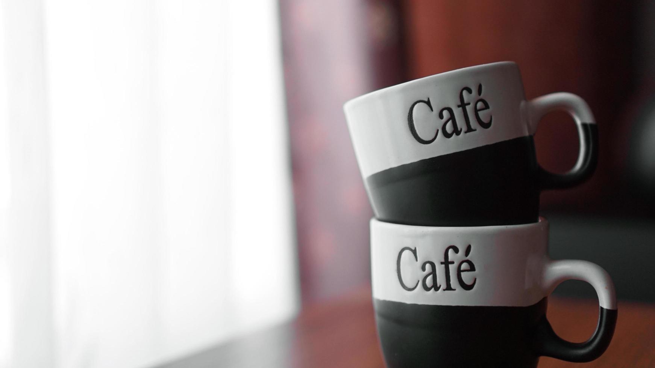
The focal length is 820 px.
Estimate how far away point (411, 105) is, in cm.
37.1
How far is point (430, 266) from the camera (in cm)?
37.3
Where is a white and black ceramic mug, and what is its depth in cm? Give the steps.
Position in the image: (461, 148)
Edges: (355, 151), (595, 144)
Span in the image = √((595 - 355)² + (151 - 144)²) = 240 px
True span ≈ 10.9 cm
Distance = focal length × true span / span in the image = 820 × 10.9 / 240 = 37.2 cm
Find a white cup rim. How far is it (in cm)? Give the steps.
Position in the image: (458, 229)
Edges: (371, 223), (547, 225)
Span in the image = √((547 - 371)² + (225 - 223)²) = 176 px
True span ≈ 8.0 cm
Distance = focal length × true span / span in the image = 820 × 8.0 / 176 = 37.3 cm
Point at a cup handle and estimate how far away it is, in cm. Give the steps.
Position in the image: (604, 318)
Edges: (572, 360), (584, 261)
Span in the image = √((584 - 572)² + (360 - 261)²) = 100 px
True span ≈ 4.5 cm
Distance = focal length × true span / span in the image = 820 × 4.5 / 100 = 36.9 cm
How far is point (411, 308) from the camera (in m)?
0.379
